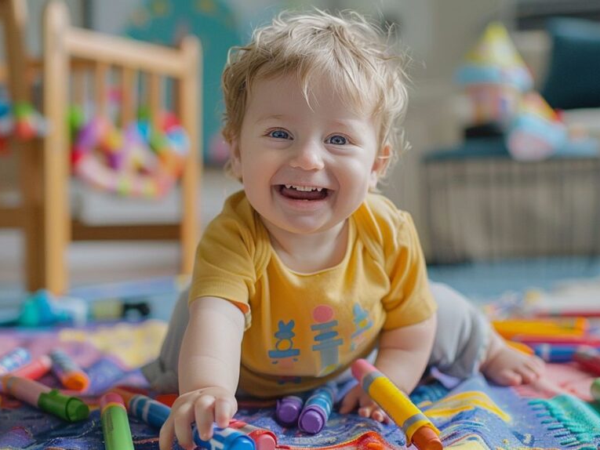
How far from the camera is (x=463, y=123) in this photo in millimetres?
2929

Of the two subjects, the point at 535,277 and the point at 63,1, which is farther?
the point at 63,1

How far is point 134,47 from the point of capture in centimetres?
230

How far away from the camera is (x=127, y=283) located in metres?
2.46

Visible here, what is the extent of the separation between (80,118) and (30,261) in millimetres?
419

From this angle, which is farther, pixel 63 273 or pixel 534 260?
pixel 534 260

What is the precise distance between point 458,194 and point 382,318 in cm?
211

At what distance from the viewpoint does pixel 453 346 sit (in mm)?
926

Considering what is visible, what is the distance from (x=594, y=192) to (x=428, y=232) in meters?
0.62

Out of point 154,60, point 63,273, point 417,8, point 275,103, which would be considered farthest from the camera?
point 417,8

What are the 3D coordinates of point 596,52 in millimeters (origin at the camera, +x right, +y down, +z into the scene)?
(1174, -682, 2993)

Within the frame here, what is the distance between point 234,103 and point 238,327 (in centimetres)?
23

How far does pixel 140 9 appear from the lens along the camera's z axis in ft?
12.5

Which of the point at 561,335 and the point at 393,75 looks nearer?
the point at 393,75

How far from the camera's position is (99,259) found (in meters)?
3.50

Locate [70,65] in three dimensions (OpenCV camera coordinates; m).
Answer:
(-0.74, -0.52, 2.55)

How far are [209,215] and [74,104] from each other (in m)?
1.28

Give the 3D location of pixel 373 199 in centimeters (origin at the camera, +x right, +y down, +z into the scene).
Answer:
(8, -3, 87)

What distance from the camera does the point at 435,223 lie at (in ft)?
9.70

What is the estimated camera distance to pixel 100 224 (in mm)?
2496

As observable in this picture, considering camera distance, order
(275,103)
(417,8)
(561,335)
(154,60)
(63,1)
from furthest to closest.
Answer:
(417,8)
(63,1)
(154,60)
(561,335)
(275,103)

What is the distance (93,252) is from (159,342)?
2297 millimetres

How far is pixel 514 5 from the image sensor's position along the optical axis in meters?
4.17
